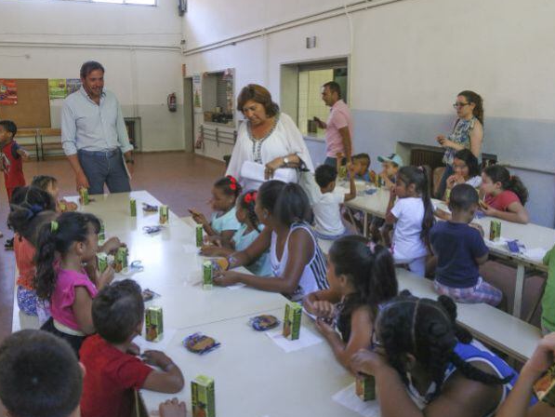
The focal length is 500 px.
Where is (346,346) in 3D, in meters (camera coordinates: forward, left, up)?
(1.73, -0.24, -0.48)

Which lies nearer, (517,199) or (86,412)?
(86,412)

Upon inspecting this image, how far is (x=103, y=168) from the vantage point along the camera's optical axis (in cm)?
458

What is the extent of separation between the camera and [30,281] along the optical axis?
2.32 meters

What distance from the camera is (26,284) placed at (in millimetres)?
2341

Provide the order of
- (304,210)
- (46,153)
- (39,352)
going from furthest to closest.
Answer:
(46,153), (304,210), (39,352)

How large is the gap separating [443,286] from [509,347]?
66 cm

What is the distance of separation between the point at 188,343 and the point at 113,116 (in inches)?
127

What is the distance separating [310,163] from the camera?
3.53 metres

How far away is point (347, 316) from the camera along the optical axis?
72.5 inches

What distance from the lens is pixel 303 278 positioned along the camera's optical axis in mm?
2517

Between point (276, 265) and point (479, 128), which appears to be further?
point (479, 128)

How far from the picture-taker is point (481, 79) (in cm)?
529

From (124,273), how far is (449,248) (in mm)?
1847

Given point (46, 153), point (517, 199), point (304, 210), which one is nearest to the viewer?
point (304, 210)

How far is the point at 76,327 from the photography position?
2055mm

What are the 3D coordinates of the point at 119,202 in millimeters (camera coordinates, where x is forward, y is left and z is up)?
(4378, 1394, 53)

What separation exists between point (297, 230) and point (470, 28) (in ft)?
13.2

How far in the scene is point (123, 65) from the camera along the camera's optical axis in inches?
515

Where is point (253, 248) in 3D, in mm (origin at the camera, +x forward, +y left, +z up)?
(2871, 140, -228)

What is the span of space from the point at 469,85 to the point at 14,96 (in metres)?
11.0

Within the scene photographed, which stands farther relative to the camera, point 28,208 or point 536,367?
point 28,208

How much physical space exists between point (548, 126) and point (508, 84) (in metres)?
0.61
